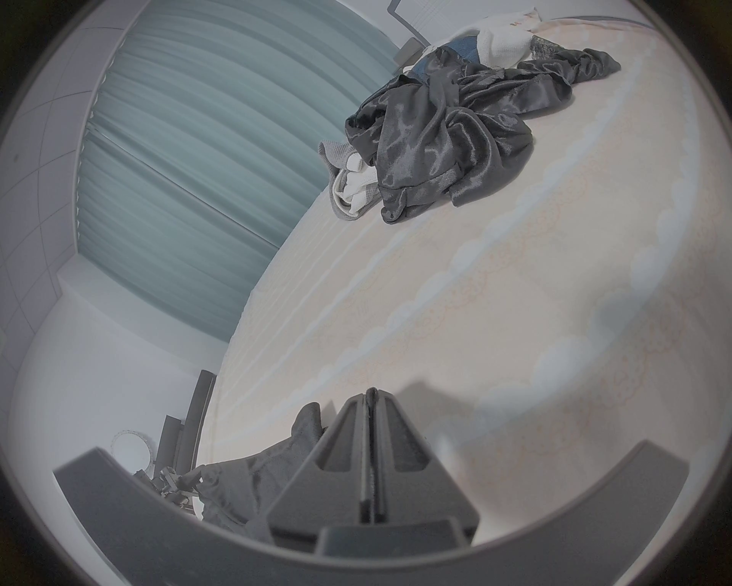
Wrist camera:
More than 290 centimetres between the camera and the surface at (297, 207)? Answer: No.
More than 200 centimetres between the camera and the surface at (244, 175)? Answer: No.
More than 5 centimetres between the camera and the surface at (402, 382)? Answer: Yes.
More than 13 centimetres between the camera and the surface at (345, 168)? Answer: Yes.
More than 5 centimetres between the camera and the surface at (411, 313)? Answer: Yes.
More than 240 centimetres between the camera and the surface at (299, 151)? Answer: No.
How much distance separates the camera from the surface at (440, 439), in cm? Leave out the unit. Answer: 7.4
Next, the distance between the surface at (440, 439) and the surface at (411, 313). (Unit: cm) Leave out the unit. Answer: 7.5
